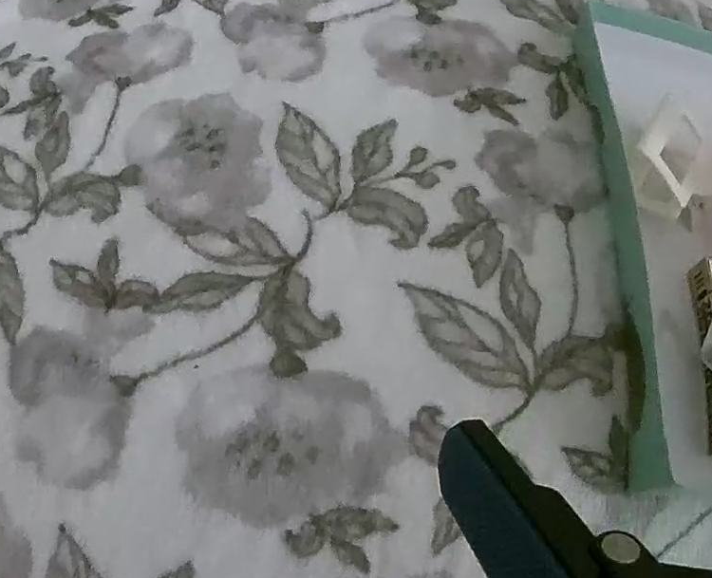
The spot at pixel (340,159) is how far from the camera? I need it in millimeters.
Approximately 250 millimeters.
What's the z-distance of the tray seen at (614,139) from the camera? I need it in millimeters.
Approximately 237 millimeters.
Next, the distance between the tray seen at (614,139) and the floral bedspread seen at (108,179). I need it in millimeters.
Approximately 227 millimeters.
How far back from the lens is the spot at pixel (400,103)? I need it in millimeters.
Approximately 265 millimeters.
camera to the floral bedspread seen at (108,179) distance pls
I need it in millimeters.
Approximately 237 millimeters.
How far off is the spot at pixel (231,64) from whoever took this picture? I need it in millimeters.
Approximately 269 millimeters.
